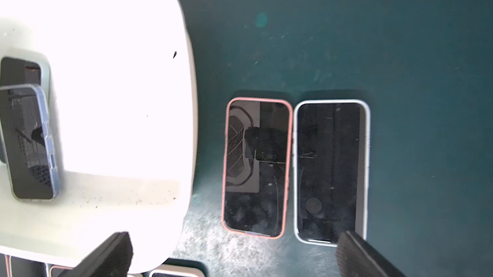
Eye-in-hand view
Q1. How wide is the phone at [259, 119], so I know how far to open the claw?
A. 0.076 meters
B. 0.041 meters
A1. A

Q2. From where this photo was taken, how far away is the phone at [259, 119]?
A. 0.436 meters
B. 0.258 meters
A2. B

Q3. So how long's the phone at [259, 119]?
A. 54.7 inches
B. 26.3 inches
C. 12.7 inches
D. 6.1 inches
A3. D

